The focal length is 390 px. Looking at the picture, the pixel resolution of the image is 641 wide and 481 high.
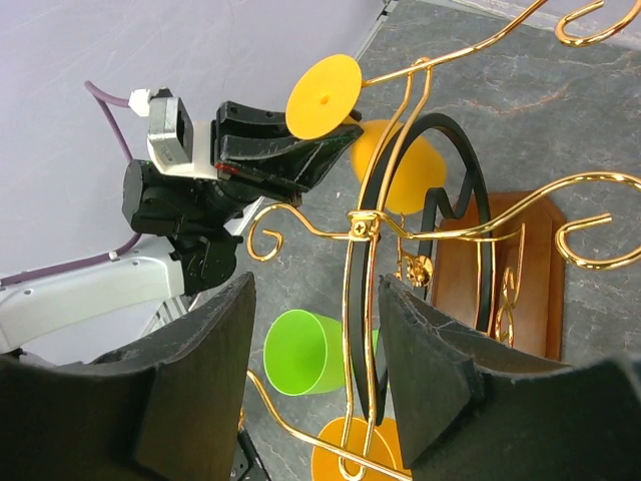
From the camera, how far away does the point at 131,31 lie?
54.9 cm

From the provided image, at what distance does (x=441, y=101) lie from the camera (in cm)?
55.3

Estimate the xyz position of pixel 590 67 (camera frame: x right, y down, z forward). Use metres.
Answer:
(0.308, -0.199, 0.441)

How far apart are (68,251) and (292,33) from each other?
544 mm

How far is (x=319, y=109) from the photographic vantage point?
1.024 ft

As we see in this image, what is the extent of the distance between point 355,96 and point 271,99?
0.478 meters

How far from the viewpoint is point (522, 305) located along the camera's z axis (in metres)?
0.406

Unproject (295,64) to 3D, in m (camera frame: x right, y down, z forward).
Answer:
(-0.044, -0.324, 0.713)

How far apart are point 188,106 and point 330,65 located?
415 mm

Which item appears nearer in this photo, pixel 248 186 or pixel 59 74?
pixel 248 186

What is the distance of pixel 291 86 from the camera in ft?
2.405

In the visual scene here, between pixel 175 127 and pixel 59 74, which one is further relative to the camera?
pixel 59 74

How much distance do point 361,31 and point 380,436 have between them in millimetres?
707

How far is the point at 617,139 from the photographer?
1.329 feet

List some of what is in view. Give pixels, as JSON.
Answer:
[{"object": "gold wire post", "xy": [356, 301]}, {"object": "glass", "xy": [324, 93]}]

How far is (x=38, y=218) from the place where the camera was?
618 mm

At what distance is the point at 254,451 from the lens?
1.936ft
